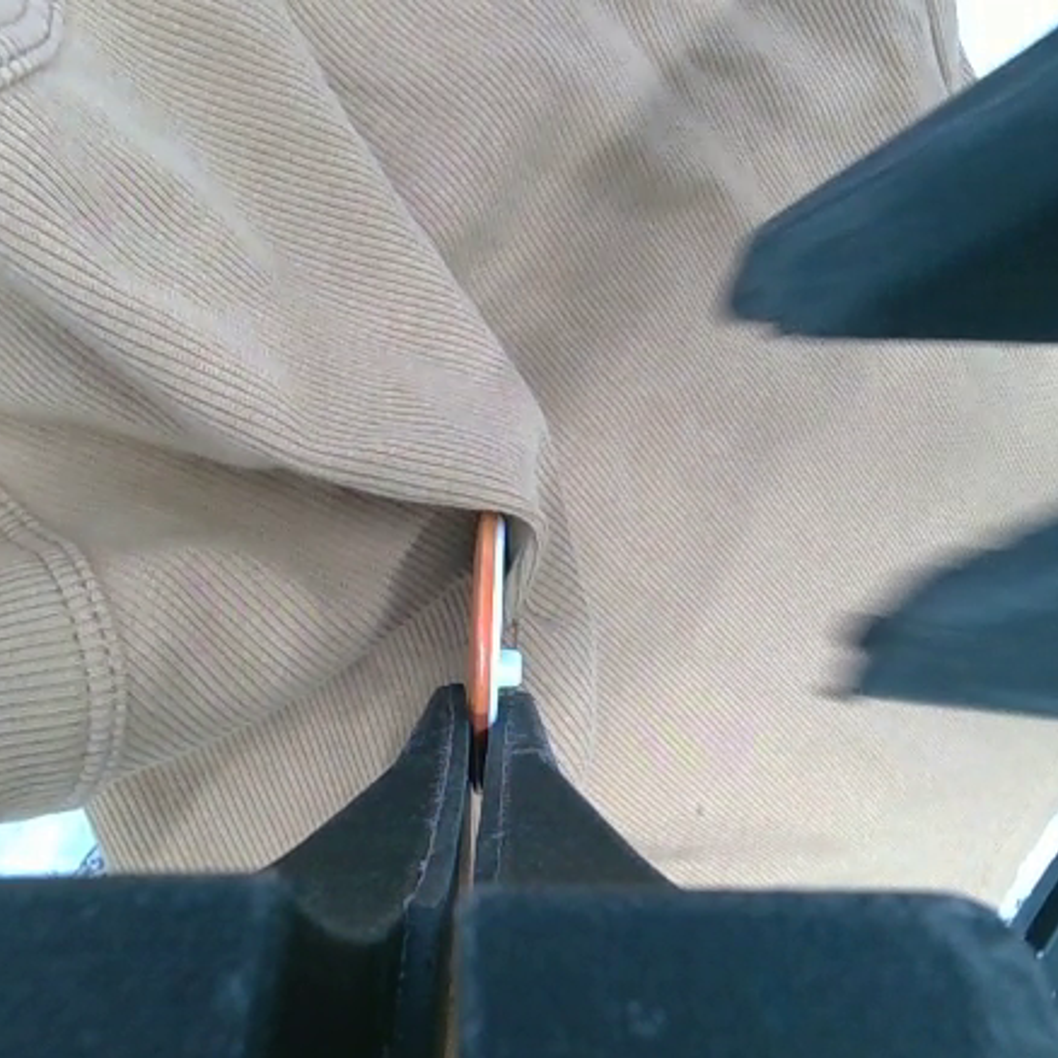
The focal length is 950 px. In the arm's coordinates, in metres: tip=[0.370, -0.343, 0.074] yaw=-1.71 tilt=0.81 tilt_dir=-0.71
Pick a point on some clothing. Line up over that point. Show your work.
Clothing: at (170, 315)
Spot straight below the gripper: (403, 656)
Gap right in the picture ~ -0.044 m
Gap up in the picture ~ 0.059 m
Picture right, in the arm's axes = (cos(yaw), sin(yaw)) = (cos(-1.71), sin(-1.71)) = (-0.139, -0.990)
Picture up, in the arm's axes = (-sin(yaw), cos(yaw)) = (0.990, -0.139)
Move = gap right * picture right + gap up * picture up = -0.044 * (-0.139, -0.990) + 0.059 * (0.990, -0.139) = (0.065, 0.035) m
Target = tip + move = (0.370, -0.343) + (0.065, 0.035) = (0.435, -0.308) m
Distance to move = sqrt(0.065**2 + 0.035**2) = 0.074 m
Already lined up (within 0.02 m)? 0.074 >= 0.02, so no
